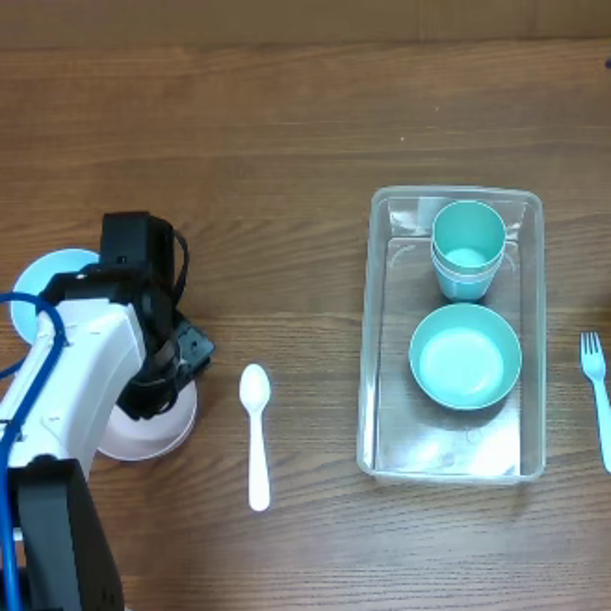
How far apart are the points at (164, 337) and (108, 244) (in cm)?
9.5
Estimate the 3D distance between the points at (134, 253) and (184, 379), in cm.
15.2
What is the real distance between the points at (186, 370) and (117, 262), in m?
0.142
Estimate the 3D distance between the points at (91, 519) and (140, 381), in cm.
30.7
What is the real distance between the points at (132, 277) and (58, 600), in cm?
25.8
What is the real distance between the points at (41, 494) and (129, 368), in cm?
17.5
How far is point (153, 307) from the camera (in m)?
0.628
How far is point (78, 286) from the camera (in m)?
0.613
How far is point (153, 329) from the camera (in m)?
0.648
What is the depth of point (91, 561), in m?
0.456
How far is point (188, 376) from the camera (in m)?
0.798
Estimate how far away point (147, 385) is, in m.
0.766
